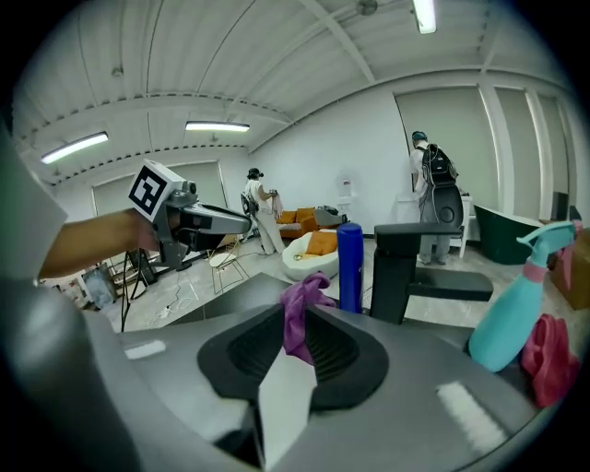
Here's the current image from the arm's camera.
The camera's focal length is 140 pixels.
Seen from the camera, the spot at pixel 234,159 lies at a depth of 3810 mm.
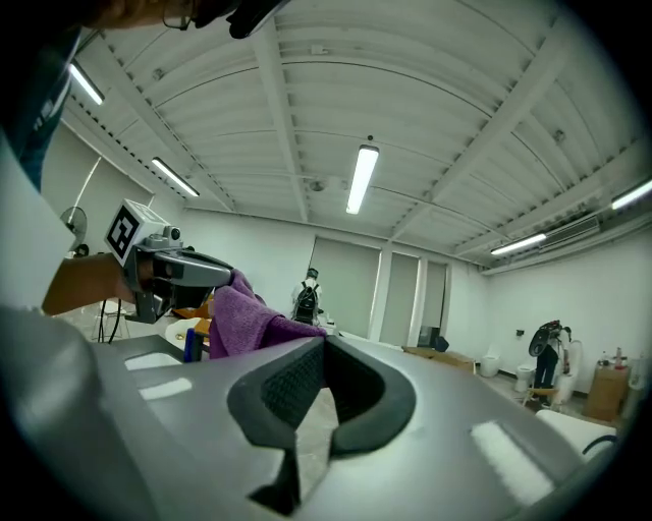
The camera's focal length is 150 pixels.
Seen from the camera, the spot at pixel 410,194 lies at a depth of 2084 mm.
